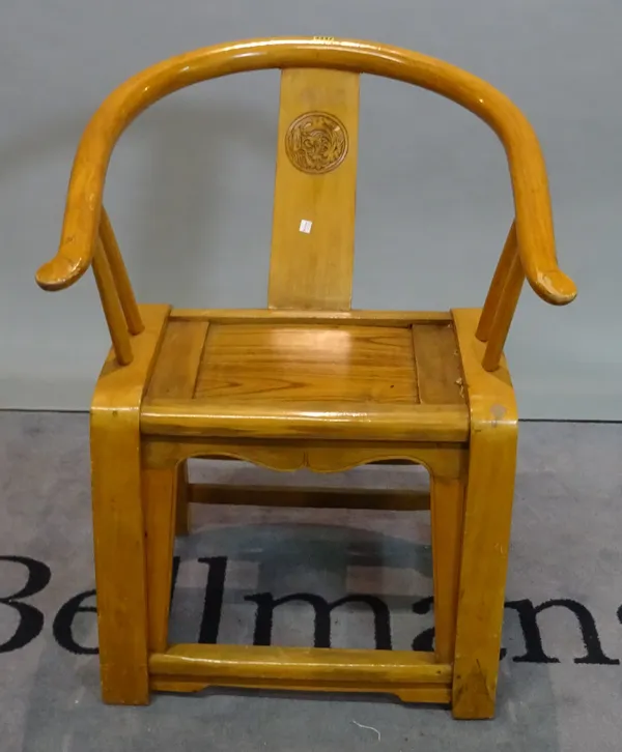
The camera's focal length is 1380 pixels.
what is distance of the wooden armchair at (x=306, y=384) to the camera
1.94 m
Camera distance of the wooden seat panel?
1.95 m
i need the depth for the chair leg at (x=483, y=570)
1.90 m
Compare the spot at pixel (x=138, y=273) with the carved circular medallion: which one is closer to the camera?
the carved circular medallion
